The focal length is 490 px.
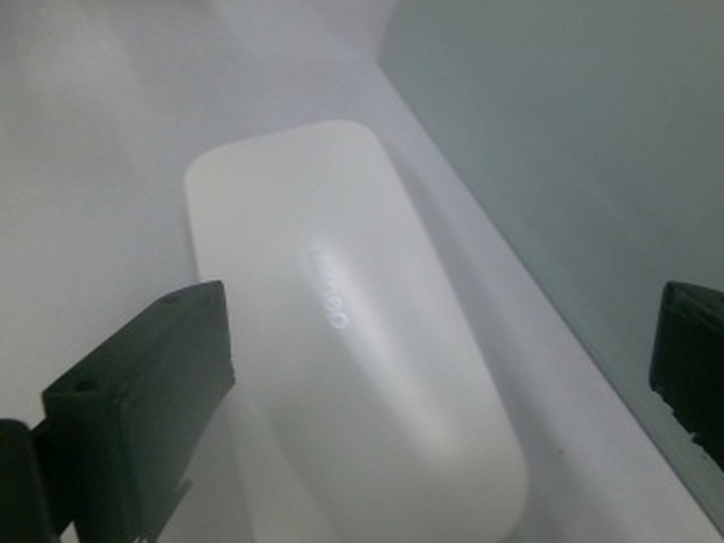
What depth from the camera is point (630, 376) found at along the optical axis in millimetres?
134

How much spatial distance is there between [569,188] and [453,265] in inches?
1.70

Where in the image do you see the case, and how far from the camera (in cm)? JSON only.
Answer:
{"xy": [351, 317], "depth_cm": 15.3}

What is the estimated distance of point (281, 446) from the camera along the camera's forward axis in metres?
0.135

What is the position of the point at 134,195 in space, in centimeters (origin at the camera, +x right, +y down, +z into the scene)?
(-8.0, -2.7, 18.0)

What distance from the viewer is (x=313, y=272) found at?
0.162m

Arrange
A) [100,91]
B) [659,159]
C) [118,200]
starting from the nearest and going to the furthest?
[659,159] < [118,200] < [100,91]

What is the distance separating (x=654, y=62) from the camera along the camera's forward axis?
4.46 inches

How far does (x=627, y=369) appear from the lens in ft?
0.440

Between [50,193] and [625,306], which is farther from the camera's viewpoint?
[50,193]

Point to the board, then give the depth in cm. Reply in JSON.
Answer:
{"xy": [652, 148], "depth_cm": 11.7}

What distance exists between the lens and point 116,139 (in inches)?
7.66

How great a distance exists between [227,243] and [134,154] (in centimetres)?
5.8

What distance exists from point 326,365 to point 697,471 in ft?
0.340

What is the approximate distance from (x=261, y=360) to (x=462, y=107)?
0.110 metres

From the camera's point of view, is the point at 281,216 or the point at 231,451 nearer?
the point at 231,451

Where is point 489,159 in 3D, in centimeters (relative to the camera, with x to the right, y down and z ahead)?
(4.4, -3.9, 16.7)

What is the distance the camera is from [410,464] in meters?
0.131

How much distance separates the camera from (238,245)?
6.56 inches
